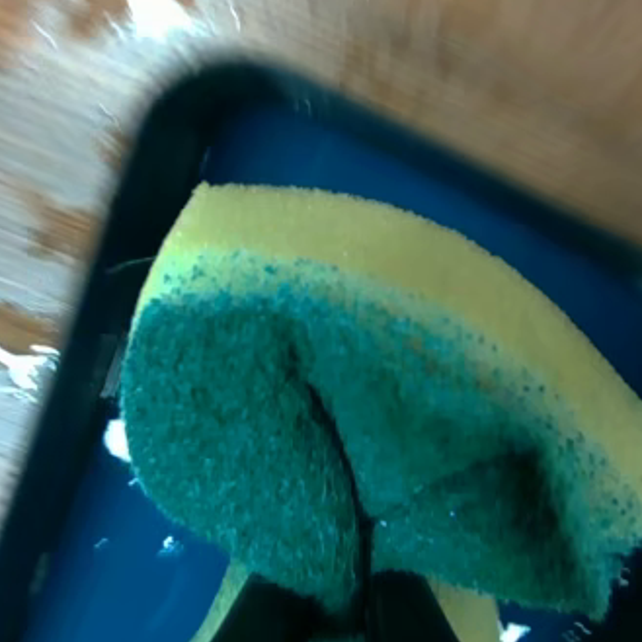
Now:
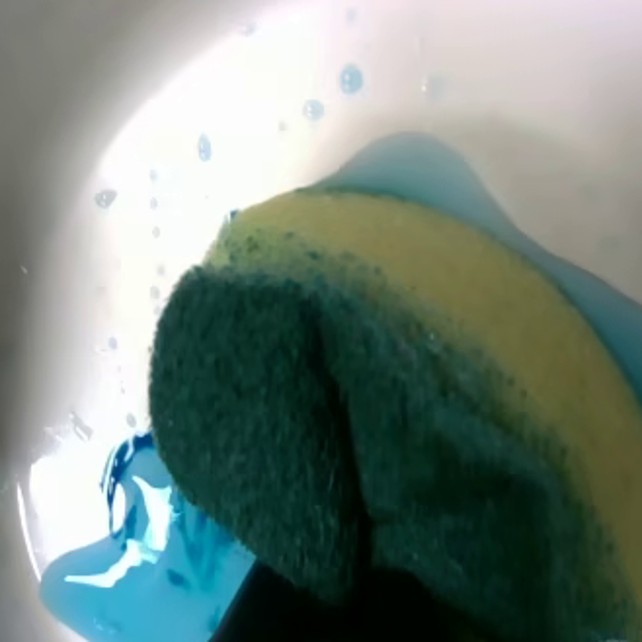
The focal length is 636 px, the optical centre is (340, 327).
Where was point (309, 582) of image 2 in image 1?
on the gripper
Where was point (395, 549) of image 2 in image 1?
on the gripper
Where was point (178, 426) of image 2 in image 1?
moved
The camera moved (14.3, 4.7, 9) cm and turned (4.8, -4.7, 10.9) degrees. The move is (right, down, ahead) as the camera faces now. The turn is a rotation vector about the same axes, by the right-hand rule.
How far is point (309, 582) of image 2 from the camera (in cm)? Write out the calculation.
Same point in image 1: it moves with the camera, so can't triangulate
Estimated depth ≈ 7.7 cm
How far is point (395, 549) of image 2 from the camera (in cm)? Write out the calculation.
Same point in image 1: it moves with the camera, so can't triangulate
Estimated depth ≈ 7.8 cm
